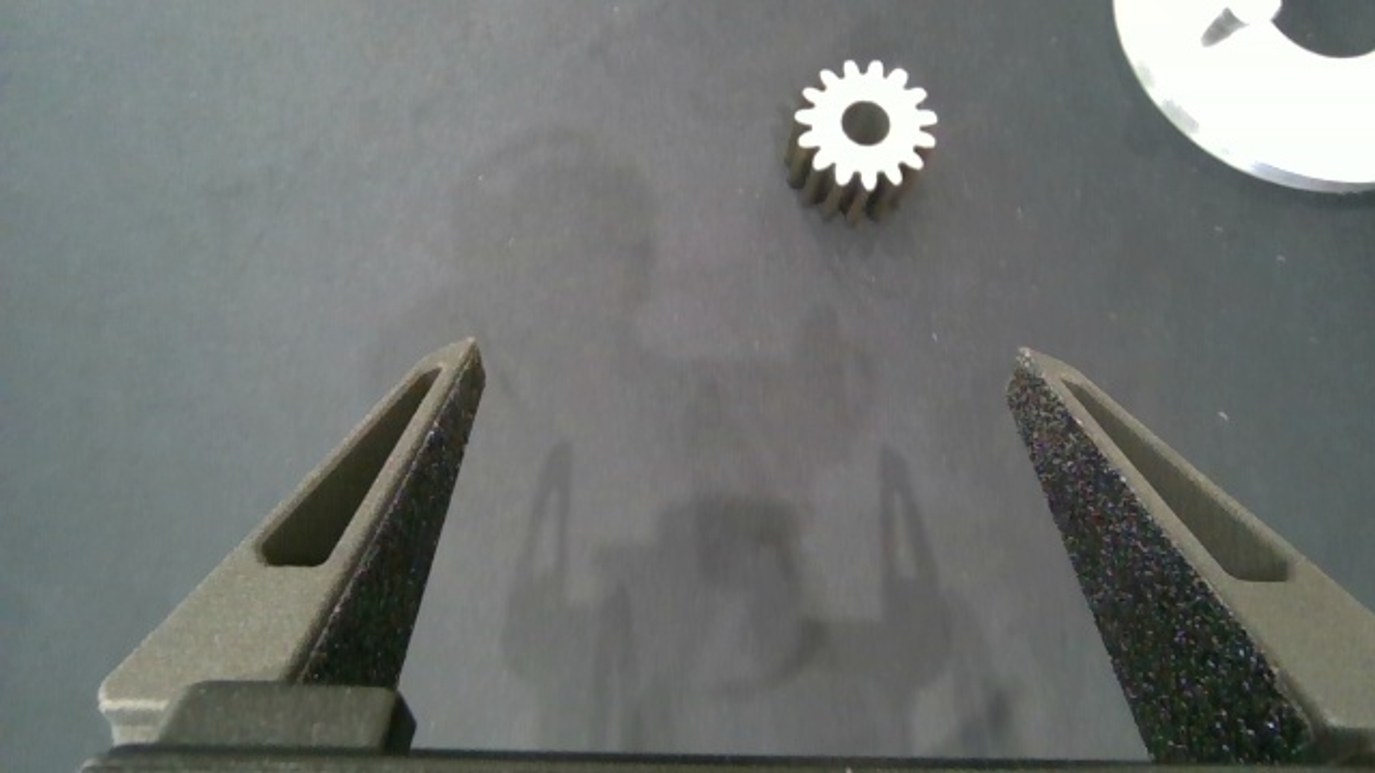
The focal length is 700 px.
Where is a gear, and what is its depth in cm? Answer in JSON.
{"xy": [862, 140], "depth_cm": 22.1}
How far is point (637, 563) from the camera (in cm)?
21.0
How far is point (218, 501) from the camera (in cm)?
21.1
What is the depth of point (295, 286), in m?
0.223
